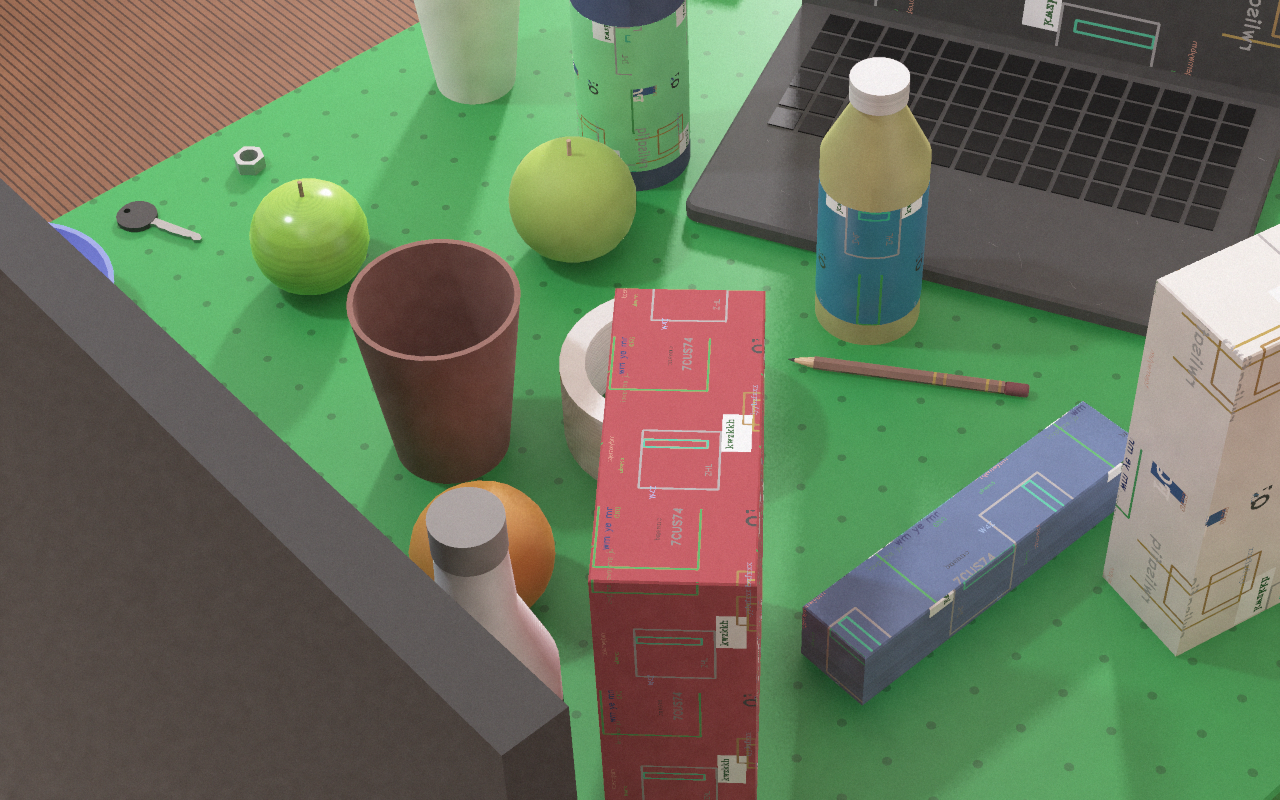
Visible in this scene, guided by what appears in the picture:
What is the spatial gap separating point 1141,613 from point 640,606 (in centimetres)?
33.5

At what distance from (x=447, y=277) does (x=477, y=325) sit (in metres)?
0.03

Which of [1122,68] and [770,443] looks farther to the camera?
[1122,68]

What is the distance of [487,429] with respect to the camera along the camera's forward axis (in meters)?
1.16

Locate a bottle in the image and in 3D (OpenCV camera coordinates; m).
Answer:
[872, 210], at (0.118, -0.096, 1.168)

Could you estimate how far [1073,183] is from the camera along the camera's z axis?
130.3 cm

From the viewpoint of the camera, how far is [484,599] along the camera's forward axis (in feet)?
2.87

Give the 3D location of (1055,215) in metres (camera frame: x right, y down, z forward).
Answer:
(0.233, -0.103, 1.287)

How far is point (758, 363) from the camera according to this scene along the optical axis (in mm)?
938

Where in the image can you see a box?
(680, 546)

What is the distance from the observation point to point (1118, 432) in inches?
44.87

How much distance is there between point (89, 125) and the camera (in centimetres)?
259.3

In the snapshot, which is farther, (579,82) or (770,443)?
(579,82)

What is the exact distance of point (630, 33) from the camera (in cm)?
124.7

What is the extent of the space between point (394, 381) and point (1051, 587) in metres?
0.34

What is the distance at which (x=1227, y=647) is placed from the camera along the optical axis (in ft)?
3.59

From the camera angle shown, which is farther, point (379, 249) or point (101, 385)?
point (379, 249)

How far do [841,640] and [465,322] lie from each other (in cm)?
26.7

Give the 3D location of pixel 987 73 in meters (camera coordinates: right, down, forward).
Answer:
(0.208, -0.195, 1.373)
